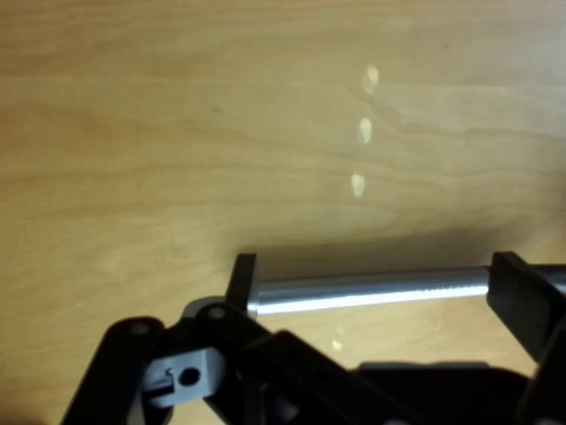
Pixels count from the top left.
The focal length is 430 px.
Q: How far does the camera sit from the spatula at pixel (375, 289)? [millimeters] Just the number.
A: 259
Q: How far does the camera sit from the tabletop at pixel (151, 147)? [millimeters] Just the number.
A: 266
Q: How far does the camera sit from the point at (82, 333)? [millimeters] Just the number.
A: 268
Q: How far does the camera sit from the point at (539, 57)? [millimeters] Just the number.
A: 279
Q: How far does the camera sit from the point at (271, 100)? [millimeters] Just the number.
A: 269
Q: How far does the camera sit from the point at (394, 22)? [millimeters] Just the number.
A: 272
